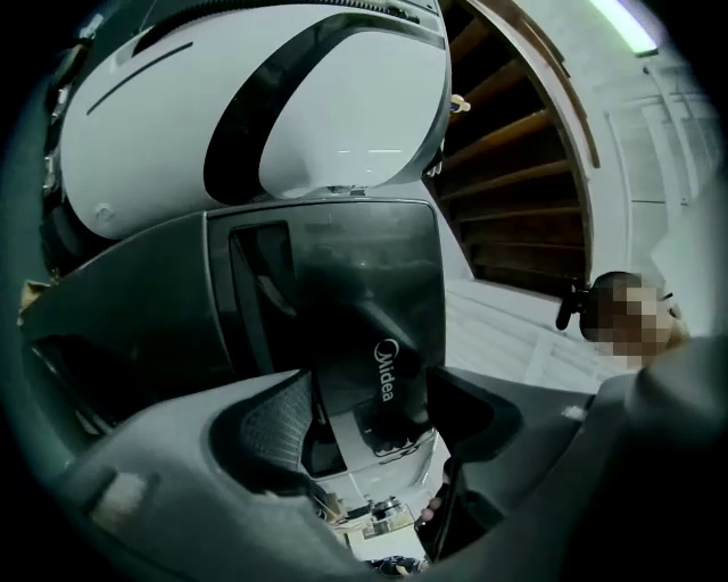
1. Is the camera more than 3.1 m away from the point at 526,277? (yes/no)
No.
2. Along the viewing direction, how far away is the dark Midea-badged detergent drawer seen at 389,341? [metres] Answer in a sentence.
The estimated depth of the dark Midea-badged detergent drawer seen at 389,341 from the camera is 0.09 m.
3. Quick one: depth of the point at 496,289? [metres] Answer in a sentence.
In camera coordinates, the point at 496,289 has a depth of 1.49 m.
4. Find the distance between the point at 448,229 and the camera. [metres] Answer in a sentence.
The point at 448,229 has a depth from the camera of 1.67 m.
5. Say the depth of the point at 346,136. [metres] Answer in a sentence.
Seen from the camera, the point at 346,136 lies at a depth of 0.23 m.
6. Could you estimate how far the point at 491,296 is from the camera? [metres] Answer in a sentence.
Along the camera's viewing axis, the point at 491,296 is 1.56 m out.
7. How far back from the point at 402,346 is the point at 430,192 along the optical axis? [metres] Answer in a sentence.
Relative to the camera, the point at 430,192 is deeper than the point at 402,346 by 1.43 m.
